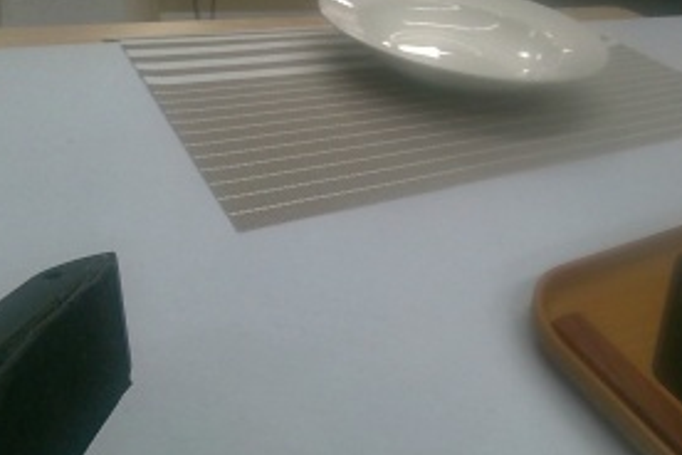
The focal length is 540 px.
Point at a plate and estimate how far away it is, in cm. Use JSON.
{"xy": [465, 28], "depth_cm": 45.1}
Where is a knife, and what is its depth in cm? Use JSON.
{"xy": [675, 441], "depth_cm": 16.3}
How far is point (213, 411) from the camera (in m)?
0.170
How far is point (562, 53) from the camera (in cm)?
39.5
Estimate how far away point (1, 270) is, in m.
0.203
